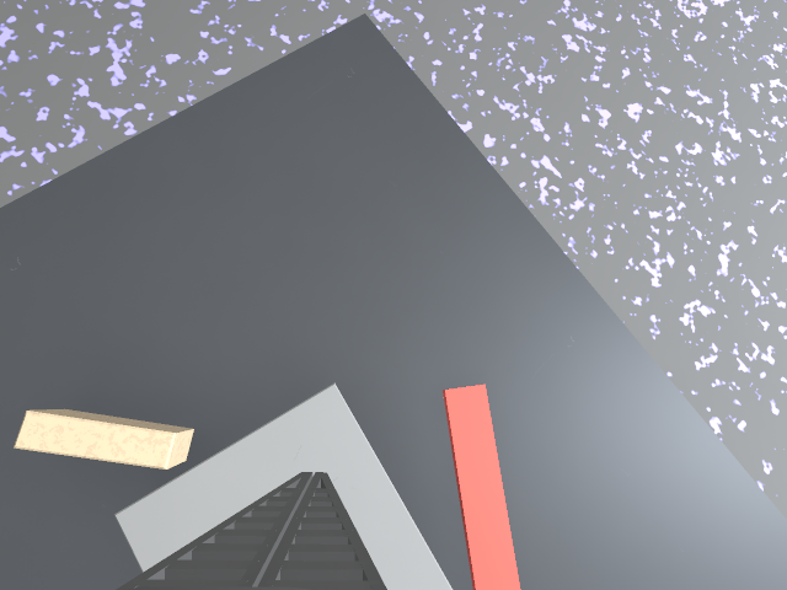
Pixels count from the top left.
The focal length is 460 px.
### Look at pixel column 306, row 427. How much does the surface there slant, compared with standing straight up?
90°.

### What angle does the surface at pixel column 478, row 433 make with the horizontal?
0°.

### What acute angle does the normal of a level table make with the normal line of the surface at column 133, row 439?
0°.

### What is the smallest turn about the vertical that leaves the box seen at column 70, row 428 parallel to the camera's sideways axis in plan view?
9°.

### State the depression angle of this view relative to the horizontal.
74°.

